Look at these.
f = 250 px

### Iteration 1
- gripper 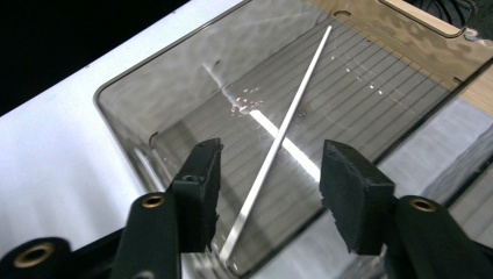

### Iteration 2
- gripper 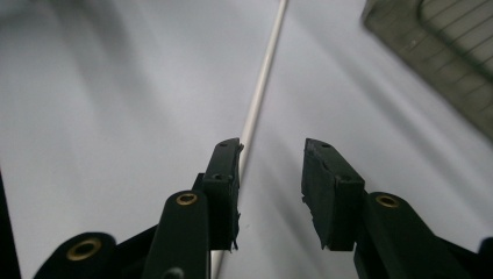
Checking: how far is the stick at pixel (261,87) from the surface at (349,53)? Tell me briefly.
Approximately 61 mm.
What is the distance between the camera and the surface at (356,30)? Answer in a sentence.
It's about 168 mm away.
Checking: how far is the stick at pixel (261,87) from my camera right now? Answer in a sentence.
It's roughly 166 mm from the lens.
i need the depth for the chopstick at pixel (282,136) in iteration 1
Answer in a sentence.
It's 224 mm away.
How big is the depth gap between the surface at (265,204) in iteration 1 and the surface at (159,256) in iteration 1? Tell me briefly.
By about 150 mm.
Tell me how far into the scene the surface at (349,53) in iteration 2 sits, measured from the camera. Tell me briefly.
Roughly 164 mm from the viewpoint.
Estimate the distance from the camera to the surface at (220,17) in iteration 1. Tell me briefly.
Estimated at 198 mm.
